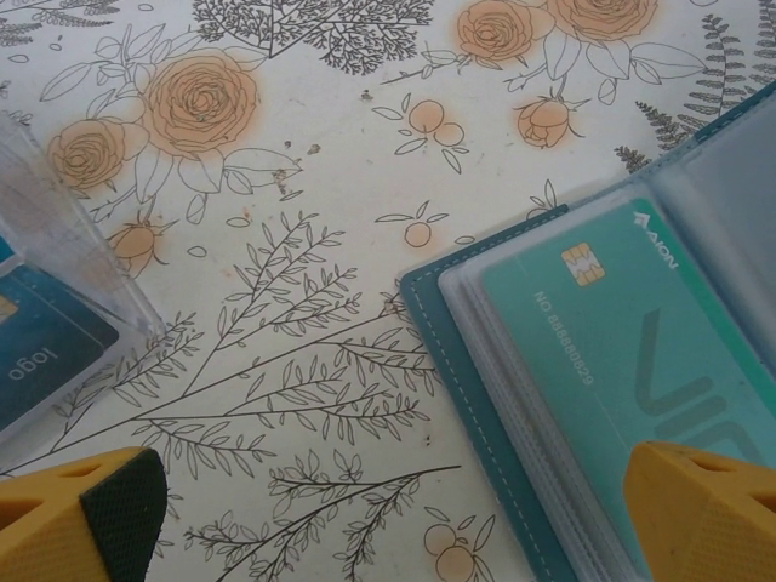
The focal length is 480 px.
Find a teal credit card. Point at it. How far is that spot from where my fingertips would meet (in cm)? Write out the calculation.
Where the fingertips would meet: pixel (392, 469), depth ≈ 9.3 cm
Teal credit card: pixel (634, 354), depth ≈ 12.7 cm
Forward = object depth − fingertip depth = 12.7 − 9.3 = 3.4 cm
Right of the fingertips ≈ 6.5 cm
Down from the fingertips ≈ -1.8 cm
Straight-line distance = √(forward² + right² + down²) = √(3.4² + 6.5² + (-1.8)²) = 7.6 cm
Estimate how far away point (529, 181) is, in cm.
15.3
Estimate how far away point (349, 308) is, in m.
0.145
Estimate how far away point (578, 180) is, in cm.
15.3
